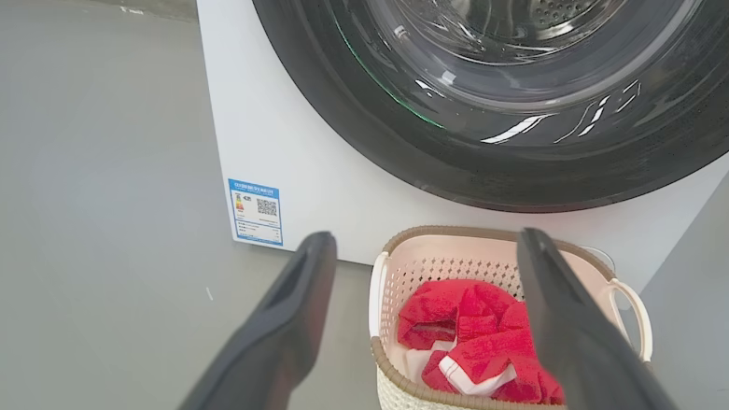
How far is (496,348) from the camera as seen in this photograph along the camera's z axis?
0.46m

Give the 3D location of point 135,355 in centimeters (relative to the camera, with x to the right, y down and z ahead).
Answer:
(-25.4, 16.7, 56.3)

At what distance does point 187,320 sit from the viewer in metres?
0.60

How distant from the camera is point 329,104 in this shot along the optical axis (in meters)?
0.46

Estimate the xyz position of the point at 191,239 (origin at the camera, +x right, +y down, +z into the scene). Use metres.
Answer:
(-0.241, 0.047, 0.691)

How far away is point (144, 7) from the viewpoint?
1144 millimetres

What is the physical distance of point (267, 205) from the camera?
0.62 metres

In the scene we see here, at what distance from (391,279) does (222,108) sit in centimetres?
27.5

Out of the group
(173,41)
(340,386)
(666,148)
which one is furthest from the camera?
(173,41)

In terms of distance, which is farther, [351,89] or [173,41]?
[173,41]

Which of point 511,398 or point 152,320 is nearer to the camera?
point 511,398

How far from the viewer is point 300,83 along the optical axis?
453 millimetres

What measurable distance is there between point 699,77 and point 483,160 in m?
0.20

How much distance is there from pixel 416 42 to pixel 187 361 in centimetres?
43.6

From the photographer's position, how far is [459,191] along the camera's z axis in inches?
18.69

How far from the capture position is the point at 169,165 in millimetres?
801

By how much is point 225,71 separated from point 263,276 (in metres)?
0.28

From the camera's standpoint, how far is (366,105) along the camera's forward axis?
1.469ft

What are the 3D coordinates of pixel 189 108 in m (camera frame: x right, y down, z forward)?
(-0.334, -0.188, 0.921)

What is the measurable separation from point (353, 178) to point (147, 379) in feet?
1.02

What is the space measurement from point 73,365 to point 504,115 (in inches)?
21.15

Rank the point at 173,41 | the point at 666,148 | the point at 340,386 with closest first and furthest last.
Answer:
the point at 666,148 → the point at 340,386 → the point at 173,41

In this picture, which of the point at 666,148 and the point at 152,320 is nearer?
the point at 666,148
